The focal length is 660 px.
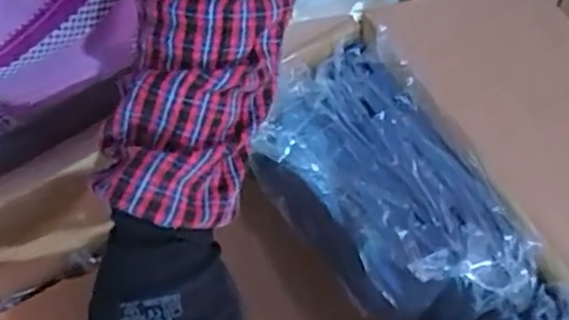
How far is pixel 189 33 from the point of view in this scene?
0.361m

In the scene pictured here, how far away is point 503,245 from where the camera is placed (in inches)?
16.72

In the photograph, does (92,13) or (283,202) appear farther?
(283,202)

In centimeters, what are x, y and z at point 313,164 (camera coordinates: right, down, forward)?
(2.2, 0.4, 51.4)

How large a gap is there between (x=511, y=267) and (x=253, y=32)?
0.221 metres

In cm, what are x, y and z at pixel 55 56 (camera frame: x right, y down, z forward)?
(-16.2, -7.3, 47.5)

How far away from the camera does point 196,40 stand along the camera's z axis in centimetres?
36.1

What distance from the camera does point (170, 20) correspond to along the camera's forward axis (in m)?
0.362

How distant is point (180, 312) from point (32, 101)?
0.234 meters

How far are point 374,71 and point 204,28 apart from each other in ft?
0.583

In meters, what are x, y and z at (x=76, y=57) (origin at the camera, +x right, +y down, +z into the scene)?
(-0.153, -0.075, 0.491)

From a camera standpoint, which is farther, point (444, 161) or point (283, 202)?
point (283, 202)

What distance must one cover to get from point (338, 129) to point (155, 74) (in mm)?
175

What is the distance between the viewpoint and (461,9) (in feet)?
3.903

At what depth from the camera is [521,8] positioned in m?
1.042

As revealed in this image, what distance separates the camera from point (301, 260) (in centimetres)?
57.8

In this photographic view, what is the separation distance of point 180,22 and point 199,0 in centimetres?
1.7

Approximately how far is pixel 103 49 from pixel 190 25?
0.554 ft

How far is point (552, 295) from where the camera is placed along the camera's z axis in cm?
42.0

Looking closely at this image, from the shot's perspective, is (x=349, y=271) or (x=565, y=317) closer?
(x=565, y=317)

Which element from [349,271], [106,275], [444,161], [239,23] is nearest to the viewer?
[239,23]

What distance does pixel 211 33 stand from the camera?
361 mm

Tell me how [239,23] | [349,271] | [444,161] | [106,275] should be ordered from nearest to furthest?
[239,23] → [106,275] → [444,161] → [349,271]
